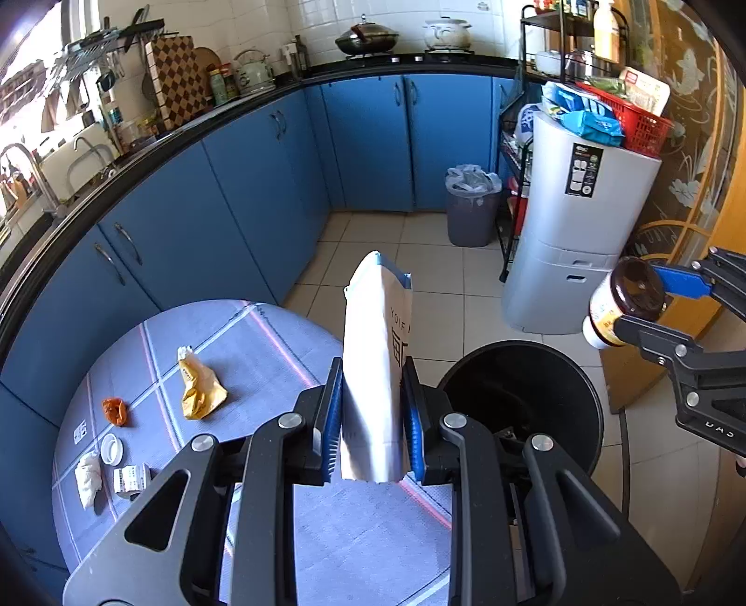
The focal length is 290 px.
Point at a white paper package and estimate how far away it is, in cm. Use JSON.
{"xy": [376, 373], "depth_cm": 8.8}
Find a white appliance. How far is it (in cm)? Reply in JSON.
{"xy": [578, 224], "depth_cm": 57.5}
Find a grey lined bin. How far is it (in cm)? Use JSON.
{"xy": [471, 205], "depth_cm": 106.9}
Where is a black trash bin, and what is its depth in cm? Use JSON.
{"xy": [578, 420], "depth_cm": 28.0}
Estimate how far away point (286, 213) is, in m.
1.062
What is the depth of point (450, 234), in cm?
126.5
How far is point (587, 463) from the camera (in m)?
0.224
